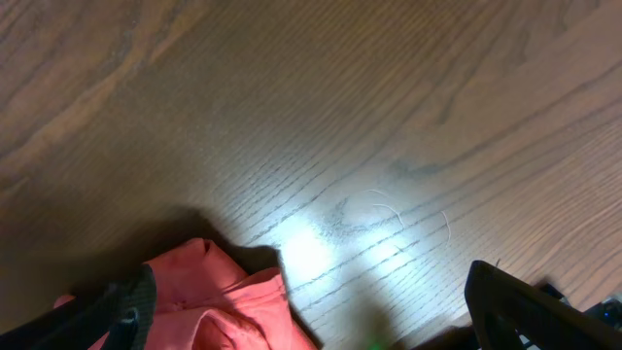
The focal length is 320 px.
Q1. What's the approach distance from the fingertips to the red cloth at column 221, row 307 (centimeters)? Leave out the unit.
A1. 12.2

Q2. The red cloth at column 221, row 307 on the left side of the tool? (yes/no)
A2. yes

